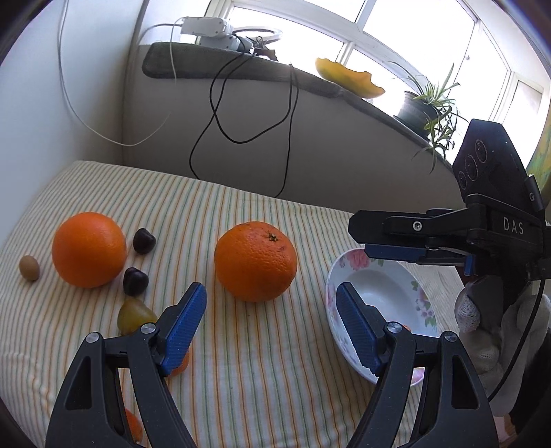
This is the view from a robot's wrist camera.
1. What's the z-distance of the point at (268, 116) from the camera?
396 millimeters
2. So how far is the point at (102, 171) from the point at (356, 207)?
626 millimeters
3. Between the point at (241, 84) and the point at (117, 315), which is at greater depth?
The point at (241, 84)
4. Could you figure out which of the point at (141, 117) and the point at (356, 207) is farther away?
The point at (356, 207)
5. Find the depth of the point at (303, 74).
340 millimeters
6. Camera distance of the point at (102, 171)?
232 millimeters
